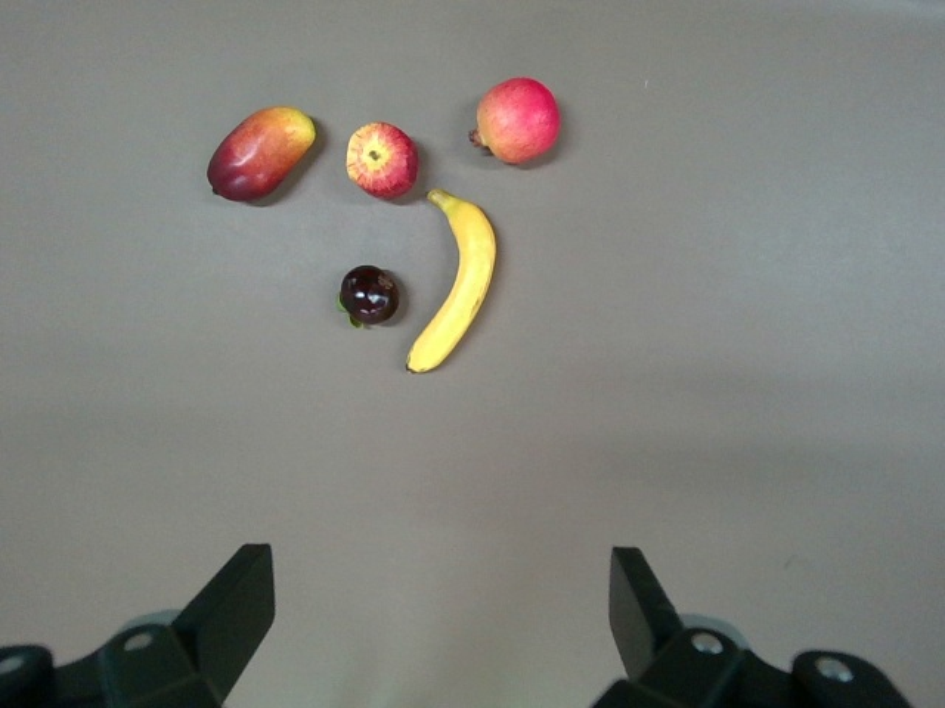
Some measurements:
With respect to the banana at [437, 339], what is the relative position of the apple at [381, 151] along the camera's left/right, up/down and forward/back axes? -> left 50 mm, then up 178 mm, then back 46 mm
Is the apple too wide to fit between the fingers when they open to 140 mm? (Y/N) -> N
